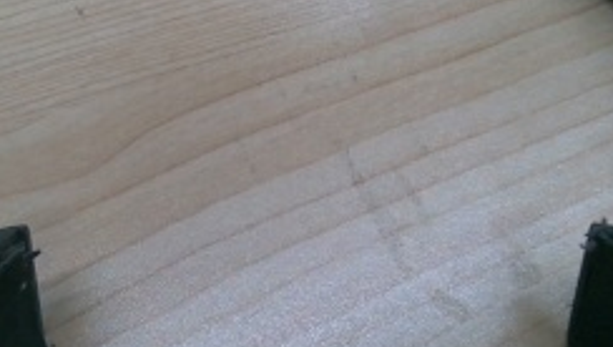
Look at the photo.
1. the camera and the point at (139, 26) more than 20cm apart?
no
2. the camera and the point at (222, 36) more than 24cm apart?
no
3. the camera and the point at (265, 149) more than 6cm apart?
yes
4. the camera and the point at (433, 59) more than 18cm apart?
no
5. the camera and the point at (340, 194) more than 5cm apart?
yes
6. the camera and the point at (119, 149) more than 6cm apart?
yes
